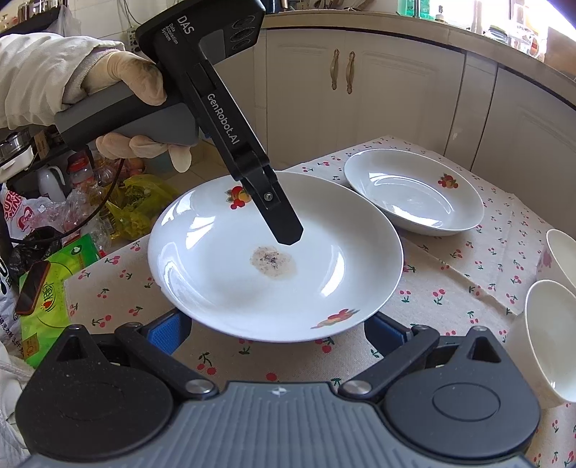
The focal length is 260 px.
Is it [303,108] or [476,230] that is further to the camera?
[303,108]

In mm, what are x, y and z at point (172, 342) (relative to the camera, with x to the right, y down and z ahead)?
(-46, 41, 103)

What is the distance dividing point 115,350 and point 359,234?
0.15 metres

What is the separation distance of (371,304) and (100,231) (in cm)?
98.5

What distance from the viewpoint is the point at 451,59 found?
17.15 inches

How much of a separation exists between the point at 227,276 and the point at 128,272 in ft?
0.43

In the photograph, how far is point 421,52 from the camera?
48.5 cm

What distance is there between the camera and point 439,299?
0.643 feet

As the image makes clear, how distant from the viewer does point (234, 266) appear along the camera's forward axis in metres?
0.16

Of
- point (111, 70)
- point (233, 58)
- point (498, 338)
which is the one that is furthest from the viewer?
point (233, 58)

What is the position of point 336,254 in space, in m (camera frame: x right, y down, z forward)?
(0.037, 0.005, 0.169)

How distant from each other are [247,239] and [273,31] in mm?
1003

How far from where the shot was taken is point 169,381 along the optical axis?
58 mm

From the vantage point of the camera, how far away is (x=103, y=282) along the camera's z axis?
21.1 cm

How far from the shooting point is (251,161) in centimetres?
12.6

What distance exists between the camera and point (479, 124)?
0.48m

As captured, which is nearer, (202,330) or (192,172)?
(202,330)

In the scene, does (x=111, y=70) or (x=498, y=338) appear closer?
(x=111, y=70)

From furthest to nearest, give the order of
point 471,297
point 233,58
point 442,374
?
point 233,58
point 471,297
point 442,374

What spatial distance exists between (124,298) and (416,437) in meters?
0.23

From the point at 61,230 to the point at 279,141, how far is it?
0.99 m

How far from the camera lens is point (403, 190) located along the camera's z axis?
0.32 m

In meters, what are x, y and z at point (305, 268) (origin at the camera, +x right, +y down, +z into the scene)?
(0.016, 0.013, 0.163)
